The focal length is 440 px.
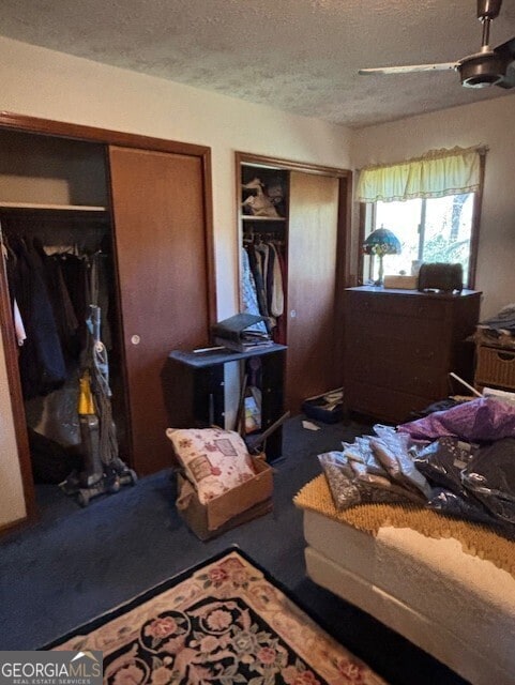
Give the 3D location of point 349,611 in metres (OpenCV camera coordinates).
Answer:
(0.36, 1.07, 1.73)

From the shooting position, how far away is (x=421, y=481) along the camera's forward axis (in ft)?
4.78

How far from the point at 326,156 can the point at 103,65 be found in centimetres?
185

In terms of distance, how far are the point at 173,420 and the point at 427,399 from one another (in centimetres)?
174

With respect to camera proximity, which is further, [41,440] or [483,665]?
[41,440]

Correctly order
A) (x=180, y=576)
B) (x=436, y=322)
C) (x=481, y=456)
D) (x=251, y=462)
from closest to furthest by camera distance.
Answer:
(x=481, y=456) < (x=180, y=576) < (x=251, y=462) < (x=436, y=322)

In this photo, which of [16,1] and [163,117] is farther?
[163,117]

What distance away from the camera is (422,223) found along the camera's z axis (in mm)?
3504

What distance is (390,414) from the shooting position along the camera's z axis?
3240 mm

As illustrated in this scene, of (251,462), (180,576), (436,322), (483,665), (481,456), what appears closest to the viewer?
(483,665)

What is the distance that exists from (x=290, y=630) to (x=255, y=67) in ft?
8.67

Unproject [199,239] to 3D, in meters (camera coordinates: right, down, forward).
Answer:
(-0.38, -0.67, 2.85)

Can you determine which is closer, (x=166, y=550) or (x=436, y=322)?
(x=166, y=550)

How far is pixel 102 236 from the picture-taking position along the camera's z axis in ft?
9.44

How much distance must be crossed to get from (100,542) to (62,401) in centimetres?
111

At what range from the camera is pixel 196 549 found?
2109 mm

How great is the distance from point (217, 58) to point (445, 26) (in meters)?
1.07

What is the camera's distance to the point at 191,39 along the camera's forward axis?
2.00m

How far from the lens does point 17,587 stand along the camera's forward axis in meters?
1.90

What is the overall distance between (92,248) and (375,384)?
7.30ft

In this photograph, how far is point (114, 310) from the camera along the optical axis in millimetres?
2699

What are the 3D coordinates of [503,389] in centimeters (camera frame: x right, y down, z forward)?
(151, 29, 268)

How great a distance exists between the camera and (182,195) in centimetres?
272
